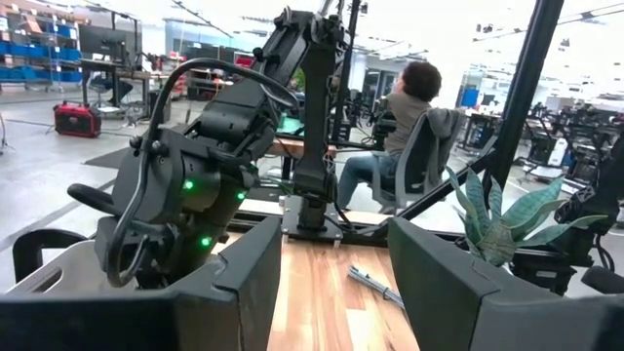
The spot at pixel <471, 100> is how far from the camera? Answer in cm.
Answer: 505 cm
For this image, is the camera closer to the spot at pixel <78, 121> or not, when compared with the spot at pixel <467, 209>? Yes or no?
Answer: no
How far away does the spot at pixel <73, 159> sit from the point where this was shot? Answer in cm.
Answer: 326 cm
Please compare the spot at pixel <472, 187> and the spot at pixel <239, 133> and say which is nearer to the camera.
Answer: the spot at pixel <239, 133>
